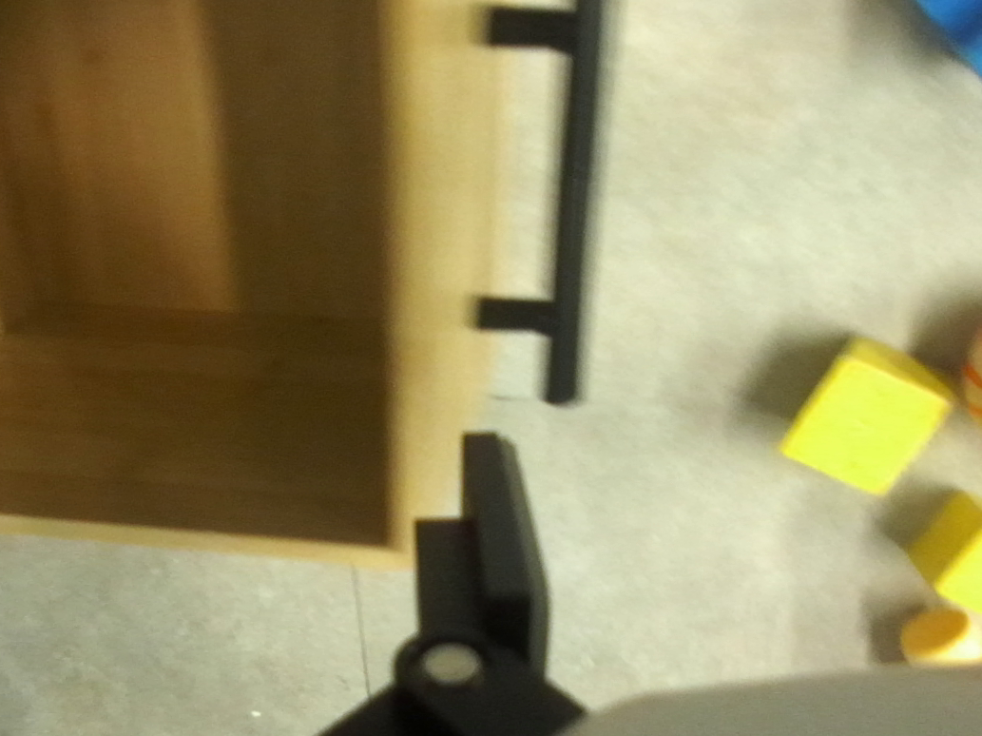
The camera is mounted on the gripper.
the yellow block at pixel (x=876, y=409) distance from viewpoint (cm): 33.2
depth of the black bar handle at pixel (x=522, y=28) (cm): 24.5
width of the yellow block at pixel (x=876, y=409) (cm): 4.0
